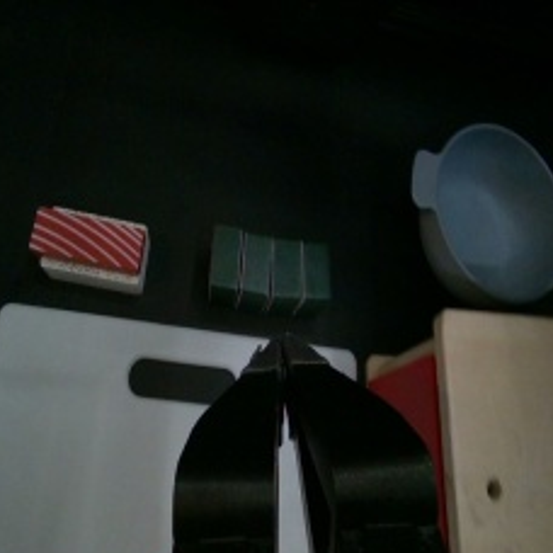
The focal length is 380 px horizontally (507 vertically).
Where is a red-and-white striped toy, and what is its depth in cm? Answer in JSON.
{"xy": [95, 241], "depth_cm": 26.5}
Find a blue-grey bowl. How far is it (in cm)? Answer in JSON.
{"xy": [498, 207], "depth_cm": 34.0}
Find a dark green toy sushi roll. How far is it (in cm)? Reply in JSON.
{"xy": [272, 265], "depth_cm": 28.0}
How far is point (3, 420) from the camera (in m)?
0.267
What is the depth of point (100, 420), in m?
0.277
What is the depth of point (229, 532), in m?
0.070
